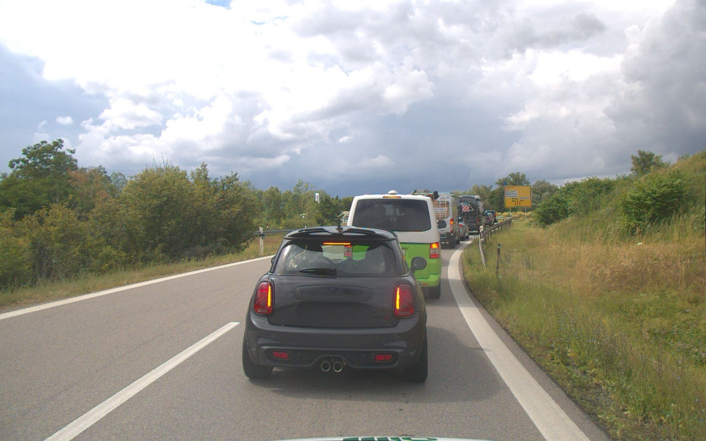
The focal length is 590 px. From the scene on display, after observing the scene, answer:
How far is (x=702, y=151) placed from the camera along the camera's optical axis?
39.5 m

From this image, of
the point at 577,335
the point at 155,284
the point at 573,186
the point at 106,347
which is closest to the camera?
the point at 106,347

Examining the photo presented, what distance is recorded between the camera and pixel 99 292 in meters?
12.2

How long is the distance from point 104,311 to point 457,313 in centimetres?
573

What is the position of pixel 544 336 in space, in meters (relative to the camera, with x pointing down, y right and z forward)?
(1.47, 2.40, 7.69)

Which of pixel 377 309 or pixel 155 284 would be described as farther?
pixel 155 284

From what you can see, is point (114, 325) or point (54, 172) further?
point (54, 172)

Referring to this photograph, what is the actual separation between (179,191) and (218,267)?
10374mm

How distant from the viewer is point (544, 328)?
8246 millimetres

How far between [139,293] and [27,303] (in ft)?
6.84

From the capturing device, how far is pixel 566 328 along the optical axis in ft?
26.8

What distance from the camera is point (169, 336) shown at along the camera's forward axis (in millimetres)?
7762

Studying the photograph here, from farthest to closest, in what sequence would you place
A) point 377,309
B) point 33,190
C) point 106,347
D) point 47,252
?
point 33,190 → point 47,252 → point 106,347 → point 377,309

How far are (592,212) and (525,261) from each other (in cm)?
1414

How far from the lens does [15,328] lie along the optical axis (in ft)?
26.8

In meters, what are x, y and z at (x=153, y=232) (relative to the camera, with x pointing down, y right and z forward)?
(0.69, -9.79, 28.39)

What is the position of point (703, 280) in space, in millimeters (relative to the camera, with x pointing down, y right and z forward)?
(1118, 6400, 11019)

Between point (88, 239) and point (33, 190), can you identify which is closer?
point (88, 239)

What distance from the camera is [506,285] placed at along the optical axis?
1282cm

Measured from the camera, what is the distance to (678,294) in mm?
10378

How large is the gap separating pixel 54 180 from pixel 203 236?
47.7 meters

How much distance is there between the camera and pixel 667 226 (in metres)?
22.6

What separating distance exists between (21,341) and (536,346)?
637 cm
